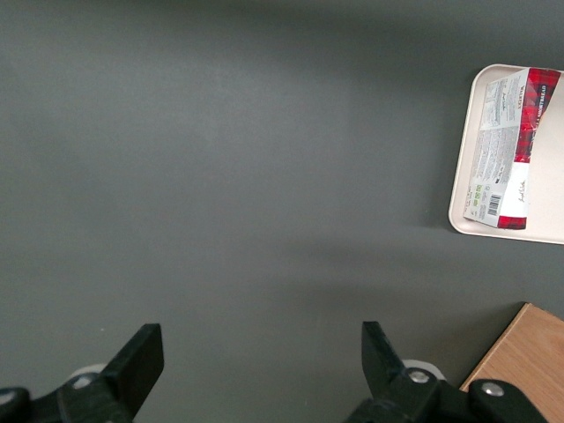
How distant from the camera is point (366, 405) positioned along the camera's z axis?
0.08 meters

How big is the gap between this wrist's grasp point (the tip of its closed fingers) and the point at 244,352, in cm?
48.8

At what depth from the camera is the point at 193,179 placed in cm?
55.8

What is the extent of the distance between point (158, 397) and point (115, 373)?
24.15 inches

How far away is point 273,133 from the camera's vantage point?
54.4cm

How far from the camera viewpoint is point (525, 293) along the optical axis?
1.911 feet

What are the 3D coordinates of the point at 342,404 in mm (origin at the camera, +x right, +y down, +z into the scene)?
(106, 346, 622)

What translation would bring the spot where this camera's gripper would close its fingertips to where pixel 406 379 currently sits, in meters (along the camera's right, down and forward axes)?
(0.049, -0.004, -0.062)

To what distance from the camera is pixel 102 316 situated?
60.1 cm

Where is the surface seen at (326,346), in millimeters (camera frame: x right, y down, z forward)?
(74, 231, 603)

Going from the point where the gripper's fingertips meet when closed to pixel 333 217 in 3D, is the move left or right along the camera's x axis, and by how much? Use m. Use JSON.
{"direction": "right", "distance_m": 0.093}

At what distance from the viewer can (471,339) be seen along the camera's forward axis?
598mm

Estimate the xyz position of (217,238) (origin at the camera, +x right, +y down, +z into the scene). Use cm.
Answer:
(-11.3, 3.7, 57.4)

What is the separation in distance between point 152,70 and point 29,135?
0.23 m

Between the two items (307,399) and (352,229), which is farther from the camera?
(307,399)

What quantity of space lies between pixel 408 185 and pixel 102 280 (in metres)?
0.54

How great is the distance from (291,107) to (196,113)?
5.88 inches

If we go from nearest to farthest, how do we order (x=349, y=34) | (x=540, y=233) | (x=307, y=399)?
1. (x=349, y=34)
2. (x=540, y=233)
3. (x=307, y=399)

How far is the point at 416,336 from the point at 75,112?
0.68 metres

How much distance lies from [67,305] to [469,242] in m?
0.70

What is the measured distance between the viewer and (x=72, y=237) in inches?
22.73

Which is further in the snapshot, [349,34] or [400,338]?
[400,338]

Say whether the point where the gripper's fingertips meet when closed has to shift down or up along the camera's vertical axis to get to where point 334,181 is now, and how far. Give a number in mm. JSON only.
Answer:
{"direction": "up", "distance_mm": 109}

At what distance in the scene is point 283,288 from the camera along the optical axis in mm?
587

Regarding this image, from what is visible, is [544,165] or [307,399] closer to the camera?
[544,165]

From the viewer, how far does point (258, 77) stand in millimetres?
530

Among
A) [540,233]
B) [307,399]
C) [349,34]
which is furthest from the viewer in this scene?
[307,399]
